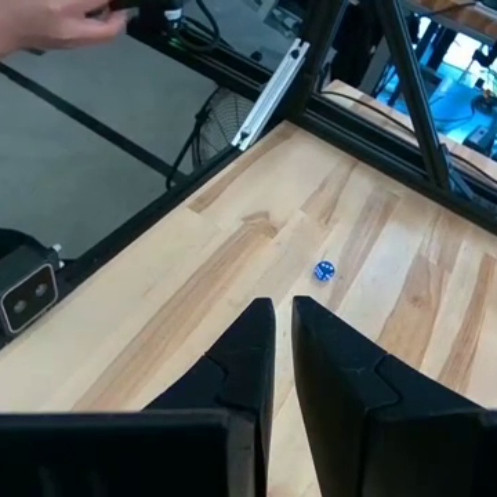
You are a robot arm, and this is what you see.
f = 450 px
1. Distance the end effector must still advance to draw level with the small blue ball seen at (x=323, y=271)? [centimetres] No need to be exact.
roughly 30 cm
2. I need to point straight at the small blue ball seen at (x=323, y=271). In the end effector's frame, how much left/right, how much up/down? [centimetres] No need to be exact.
right 6 cm and down 12 cm
